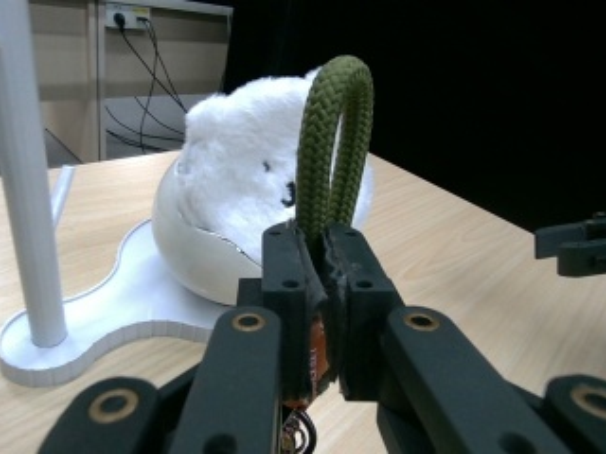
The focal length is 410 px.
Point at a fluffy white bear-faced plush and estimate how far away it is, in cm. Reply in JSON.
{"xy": [235, 167], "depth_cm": 26.4}
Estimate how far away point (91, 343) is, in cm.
26.3
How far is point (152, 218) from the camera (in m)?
0.292
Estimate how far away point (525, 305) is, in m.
0.419
